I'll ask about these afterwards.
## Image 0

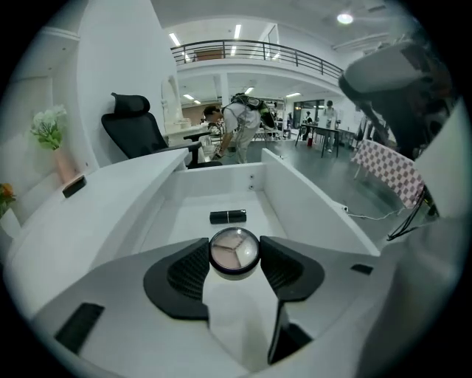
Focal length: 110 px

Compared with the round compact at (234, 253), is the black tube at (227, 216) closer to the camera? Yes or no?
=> No
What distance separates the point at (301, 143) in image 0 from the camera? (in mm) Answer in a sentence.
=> The range from the camera to the point at (301, 143) in image 0 is 3623 mm.
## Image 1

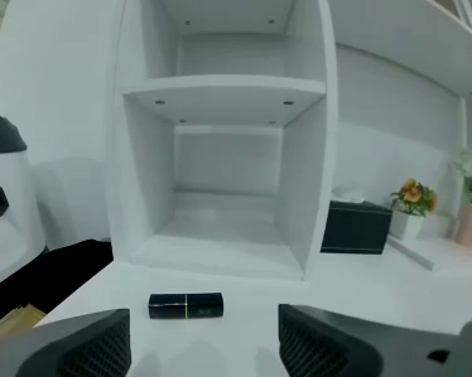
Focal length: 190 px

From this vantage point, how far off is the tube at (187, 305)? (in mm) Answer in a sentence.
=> The tube at (187, 305) lies at roughly 149 mm from the camera.
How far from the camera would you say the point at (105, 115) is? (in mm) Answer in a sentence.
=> The z-distance from the camera to the point at (105, 115) is 212 mm.
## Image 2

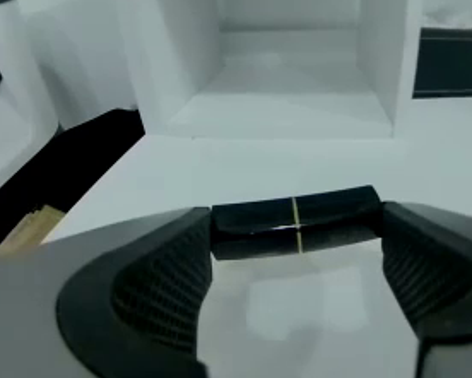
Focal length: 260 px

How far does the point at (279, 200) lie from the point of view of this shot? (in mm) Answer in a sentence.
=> Along the camera's viewing axis, the point at (279, 200) is 103 mm out.
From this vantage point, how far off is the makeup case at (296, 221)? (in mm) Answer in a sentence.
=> The distance from the camera to the makeup case at (296, 221) is 100 mm.
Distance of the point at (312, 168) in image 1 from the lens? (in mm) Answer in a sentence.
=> From where the picture was taken, the point at (312, 168) in image 1 is about 261 mm away.
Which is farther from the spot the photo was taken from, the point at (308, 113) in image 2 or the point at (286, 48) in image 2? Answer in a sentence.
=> Looking at the point at (308, 113) in image 2 and the point at (286, 48) in image 2, the one further back is the point at (286, 48) in image 2.
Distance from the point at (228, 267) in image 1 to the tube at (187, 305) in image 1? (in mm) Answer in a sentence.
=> The segment joining the tube at (187, 305) in image 1 and the point at (228, 267) in image 1 has a length of 100 mm.
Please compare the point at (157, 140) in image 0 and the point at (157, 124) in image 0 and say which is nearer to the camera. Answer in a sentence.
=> Between the point at (157, 140) in image 0 and the point at (157, 124) in image 0, the lens is nearest to the point at (157, 140) in image 0.
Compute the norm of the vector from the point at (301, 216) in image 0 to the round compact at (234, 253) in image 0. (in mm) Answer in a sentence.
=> The round compact at (234, 253) in image 0 lies at a distance from the point at (301, 216) in image 0 of about 112 mm.
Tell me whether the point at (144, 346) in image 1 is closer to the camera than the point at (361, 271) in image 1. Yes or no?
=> Yes
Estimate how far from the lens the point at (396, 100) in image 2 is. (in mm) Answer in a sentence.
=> The point at (396, 100) in image 2 appears at a camera distance of 206 mm.
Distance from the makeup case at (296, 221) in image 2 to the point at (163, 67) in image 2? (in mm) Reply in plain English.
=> Straight-line distance, the point at (163, 67) in image 2 to the makeup case at (296, 221) in image 2: 251 mm.
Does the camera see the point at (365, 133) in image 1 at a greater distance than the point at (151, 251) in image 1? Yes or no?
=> Yes
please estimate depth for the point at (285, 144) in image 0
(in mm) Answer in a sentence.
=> The range from the camera to the point at (285, 144) in image 0 is 3489 mm.
